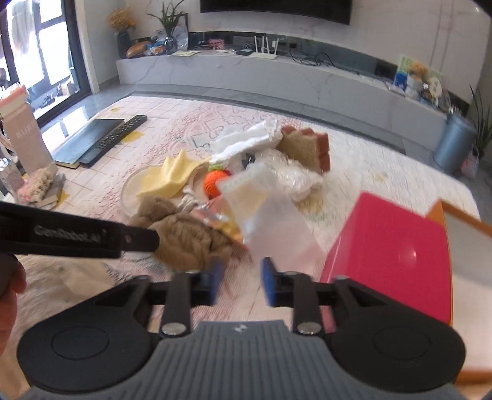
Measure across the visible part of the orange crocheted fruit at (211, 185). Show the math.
Real size ≈ 4.3 cm
Endpoints: (207, 196), (219, 170)
Size in the image = √((219 − 207)² + (196 − 170)²) = 29 px
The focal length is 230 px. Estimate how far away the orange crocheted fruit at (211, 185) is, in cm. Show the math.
Distance from the camera = focal length × real size ÷ size in the image = 230 × 4.3 ÷ 29 = 34.1 cm
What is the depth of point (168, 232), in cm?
23.8
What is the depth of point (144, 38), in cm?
180.9
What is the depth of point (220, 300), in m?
0.26
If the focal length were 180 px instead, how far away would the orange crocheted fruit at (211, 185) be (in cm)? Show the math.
Distance from the camera = focal length × real size ÷ size in the image = 180 × 4.3 ÷ 29 = 26.7 cm
